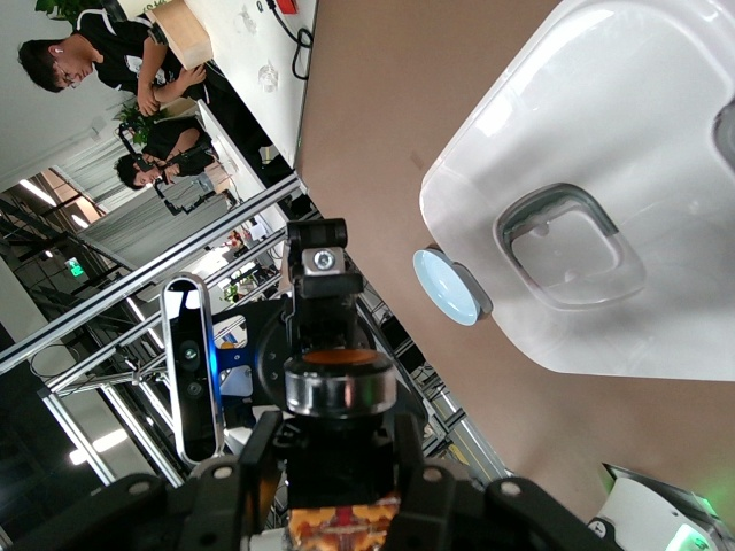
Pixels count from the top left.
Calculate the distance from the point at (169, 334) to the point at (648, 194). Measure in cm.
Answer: 27.4 centimeters.
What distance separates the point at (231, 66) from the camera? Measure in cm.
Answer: 126.0 centimeters.
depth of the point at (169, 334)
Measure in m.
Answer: 0.253 meters.
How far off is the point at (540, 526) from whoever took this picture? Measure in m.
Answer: 0.095 meters.
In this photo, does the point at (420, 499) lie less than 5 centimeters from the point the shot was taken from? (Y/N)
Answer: N.
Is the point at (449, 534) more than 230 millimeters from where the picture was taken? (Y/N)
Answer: N.
